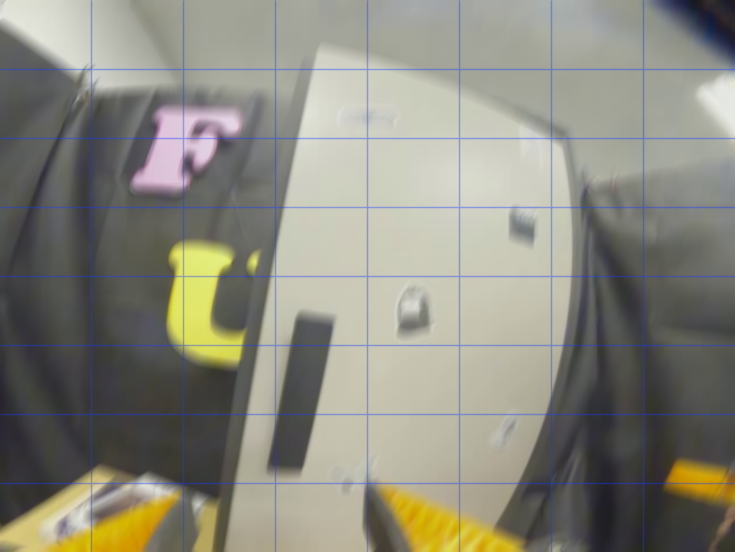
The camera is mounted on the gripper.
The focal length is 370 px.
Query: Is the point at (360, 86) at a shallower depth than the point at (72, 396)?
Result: Yes.
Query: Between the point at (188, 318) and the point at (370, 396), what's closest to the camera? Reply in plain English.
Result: Weighing the point at (188, 318) against the point at (370, 396) for camera distance, the nearer is the point at (370, 396).
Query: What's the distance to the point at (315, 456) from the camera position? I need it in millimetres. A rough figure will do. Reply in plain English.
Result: The point at (315, 456) has a depth from the camera of 362 millimetres.
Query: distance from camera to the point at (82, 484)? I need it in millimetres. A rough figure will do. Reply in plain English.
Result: The estimated depth of the point at (82, 484) from the camera is 589 millimetres.
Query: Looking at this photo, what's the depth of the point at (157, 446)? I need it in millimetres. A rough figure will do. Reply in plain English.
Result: The camera is separated from the point at (157, 446) by 745 millimetres.
